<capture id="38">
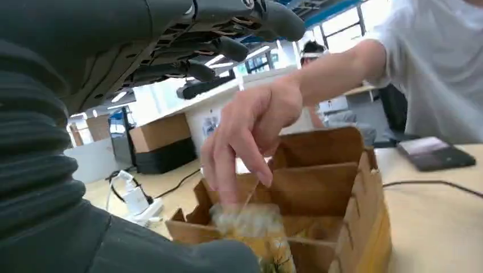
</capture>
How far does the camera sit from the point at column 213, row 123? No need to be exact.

1065 mm.

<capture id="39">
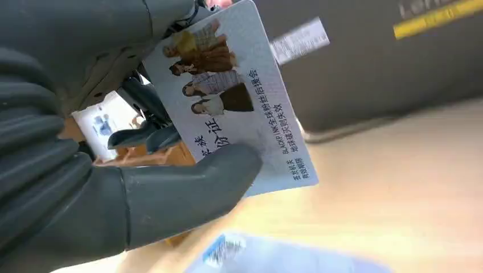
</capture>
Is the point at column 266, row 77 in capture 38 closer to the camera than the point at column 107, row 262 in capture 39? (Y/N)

N.

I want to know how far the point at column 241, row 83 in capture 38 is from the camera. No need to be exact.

560 mm.

